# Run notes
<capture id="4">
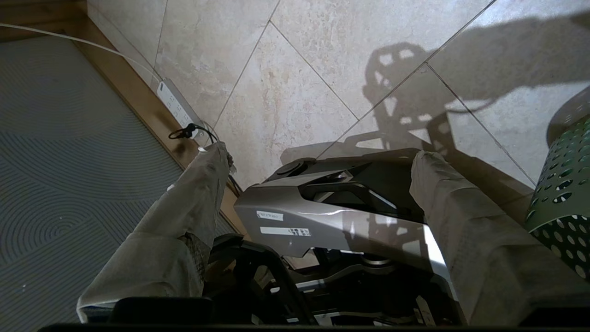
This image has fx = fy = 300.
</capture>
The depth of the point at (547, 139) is 470 mm.
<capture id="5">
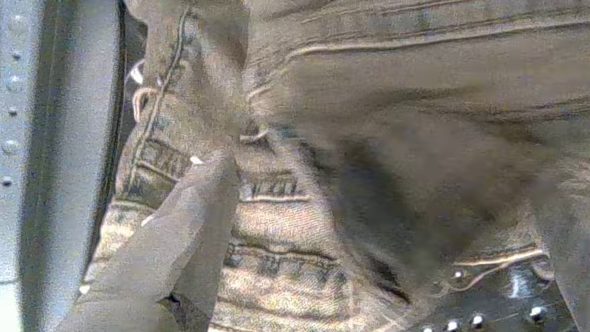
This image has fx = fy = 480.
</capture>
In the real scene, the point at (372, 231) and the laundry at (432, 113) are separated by 51 mm, point to point.
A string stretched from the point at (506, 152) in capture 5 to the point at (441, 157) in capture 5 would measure 24 mm.
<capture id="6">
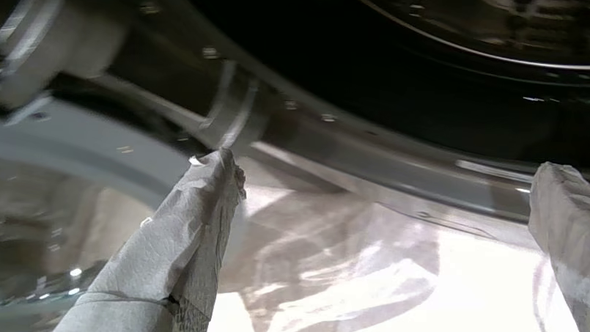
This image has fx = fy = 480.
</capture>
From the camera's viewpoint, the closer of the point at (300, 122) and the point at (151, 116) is the point at (151, 116).
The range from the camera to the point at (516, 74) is 376 mm.
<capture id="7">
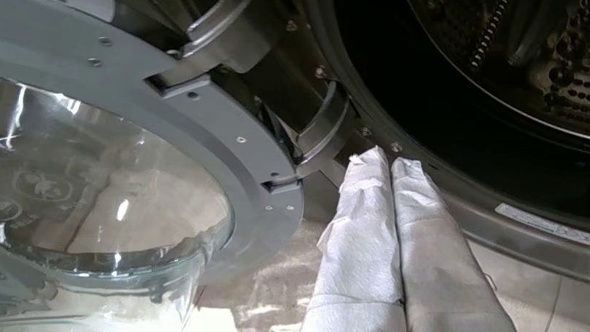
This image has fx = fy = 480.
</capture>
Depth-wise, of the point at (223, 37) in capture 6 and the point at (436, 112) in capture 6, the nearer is the point at (223, 37) in capture 6.
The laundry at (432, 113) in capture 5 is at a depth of 182 mm.
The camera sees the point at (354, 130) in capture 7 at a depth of 458 mm.
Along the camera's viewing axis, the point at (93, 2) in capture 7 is 290 mm out.
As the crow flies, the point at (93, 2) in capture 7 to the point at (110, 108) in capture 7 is 77 mm.
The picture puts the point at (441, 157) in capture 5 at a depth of 177 mm.
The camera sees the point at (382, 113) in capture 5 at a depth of 185 mm.
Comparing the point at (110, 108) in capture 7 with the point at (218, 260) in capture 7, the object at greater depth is the point at (218, 260) in capture 7.
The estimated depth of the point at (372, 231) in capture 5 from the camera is 179 mm.
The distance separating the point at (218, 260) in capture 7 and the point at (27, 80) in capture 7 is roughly 300 mm.
